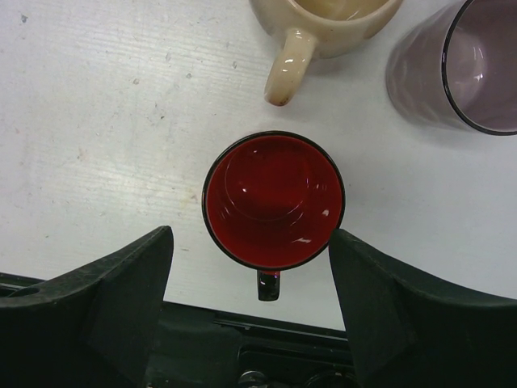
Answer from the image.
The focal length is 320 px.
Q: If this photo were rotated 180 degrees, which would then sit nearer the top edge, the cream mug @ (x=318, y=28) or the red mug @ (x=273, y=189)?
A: the red mug
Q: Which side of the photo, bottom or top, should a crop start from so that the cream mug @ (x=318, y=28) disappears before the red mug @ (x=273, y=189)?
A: top
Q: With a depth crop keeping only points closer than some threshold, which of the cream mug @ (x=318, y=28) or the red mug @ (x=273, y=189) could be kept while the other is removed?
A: the cream mug
